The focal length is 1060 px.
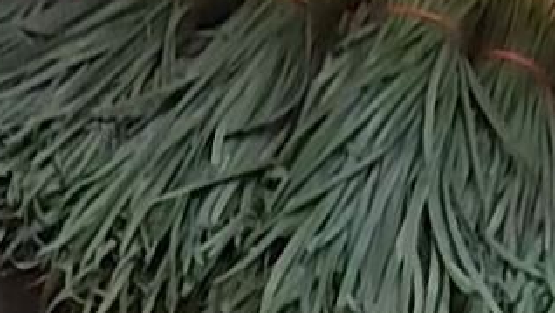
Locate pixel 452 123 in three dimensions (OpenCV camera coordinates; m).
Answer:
(0.168, -0.032, 1.024)

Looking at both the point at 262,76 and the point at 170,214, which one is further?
the point at 262,76

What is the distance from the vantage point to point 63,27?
1110 mm

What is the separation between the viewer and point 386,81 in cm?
102.4

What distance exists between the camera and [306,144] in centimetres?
100.5

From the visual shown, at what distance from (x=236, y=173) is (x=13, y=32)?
28.3 centimetres

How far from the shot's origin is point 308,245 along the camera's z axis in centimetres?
93.5

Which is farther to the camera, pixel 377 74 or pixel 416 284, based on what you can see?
pixel 377 74

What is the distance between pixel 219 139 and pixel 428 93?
209 mm

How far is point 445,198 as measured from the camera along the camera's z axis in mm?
967

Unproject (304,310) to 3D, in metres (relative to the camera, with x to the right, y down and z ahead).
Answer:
(0.023, 0.133, 0.919)

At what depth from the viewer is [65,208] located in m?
1.011

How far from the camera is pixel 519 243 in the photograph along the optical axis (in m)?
0.964

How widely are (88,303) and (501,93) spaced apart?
44.3 centimetres

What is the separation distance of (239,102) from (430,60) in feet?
0.624

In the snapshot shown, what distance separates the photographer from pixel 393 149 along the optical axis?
3.211ft

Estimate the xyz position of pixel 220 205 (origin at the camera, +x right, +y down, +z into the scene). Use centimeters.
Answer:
(-5.3, 4.5, 98.5)

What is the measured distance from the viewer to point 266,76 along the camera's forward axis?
1063mm

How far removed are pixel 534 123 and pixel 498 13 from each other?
132mm

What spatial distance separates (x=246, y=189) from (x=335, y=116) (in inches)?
4.32
